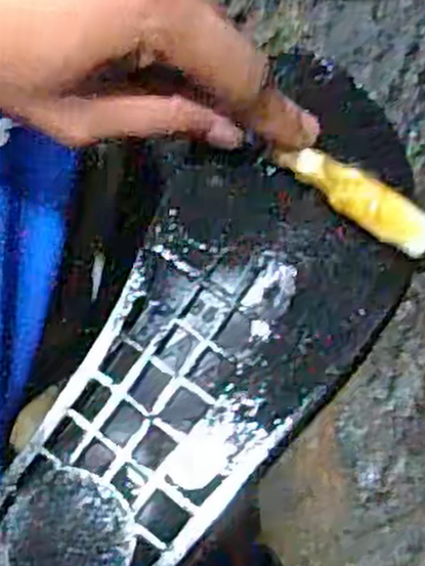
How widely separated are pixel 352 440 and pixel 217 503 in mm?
57

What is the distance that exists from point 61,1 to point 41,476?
0.170 meters

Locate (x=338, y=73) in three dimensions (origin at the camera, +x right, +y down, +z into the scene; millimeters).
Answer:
(52, -87, 357)

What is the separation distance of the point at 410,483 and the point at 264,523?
0.185ft

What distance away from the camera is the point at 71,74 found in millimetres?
274

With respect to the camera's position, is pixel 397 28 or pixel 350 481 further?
pixel 397 28

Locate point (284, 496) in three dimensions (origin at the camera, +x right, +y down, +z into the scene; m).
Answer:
(0.028, 0.083, 0.313)

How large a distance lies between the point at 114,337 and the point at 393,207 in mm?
116

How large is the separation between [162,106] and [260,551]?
0.558 ft

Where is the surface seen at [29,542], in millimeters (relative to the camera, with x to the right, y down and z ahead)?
(-69, 98, 298)

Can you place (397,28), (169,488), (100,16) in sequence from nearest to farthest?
(100,16) → (169,488) → (397,28)

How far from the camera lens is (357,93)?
355 mm

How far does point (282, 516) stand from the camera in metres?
0.311

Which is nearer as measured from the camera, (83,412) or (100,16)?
(100,16)

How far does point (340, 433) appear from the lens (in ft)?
1.036

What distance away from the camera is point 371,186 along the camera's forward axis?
314 mm

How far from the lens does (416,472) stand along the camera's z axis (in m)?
0.310

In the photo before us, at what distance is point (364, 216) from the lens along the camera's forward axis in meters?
0.316

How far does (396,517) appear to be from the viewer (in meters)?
0.306

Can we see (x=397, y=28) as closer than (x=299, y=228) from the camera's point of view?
No

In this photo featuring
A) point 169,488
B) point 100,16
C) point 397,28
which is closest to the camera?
point 100,16

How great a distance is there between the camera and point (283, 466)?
0.315 m

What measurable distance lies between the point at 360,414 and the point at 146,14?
165 mm
